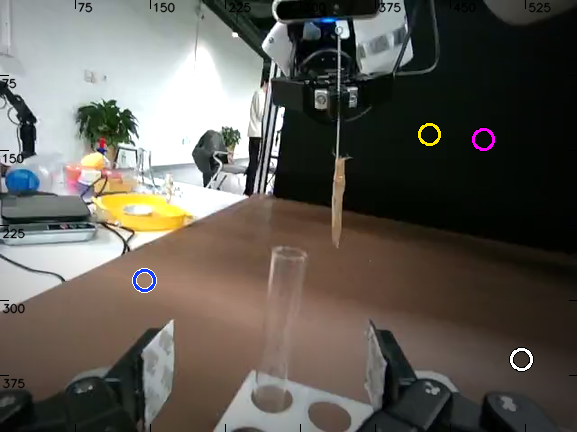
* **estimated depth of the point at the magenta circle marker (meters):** 1.152
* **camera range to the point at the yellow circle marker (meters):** 1.186
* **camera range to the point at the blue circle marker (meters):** 0.505
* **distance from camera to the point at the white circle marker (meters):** 0.452
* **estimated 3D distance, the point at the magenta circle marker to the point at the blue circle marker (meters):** 1.128
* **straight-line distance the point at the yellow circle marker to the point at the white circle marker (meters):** 0.892
